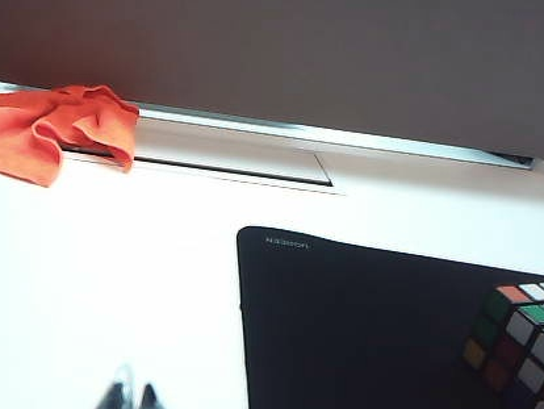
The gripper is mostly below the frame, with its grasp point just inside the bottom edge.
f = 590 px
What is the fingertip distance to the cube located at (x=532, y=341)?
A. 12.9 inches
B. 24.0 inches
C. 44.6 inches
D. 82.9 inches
A
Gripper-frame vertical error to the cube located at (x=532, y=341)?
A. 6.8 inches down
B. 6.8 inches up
A
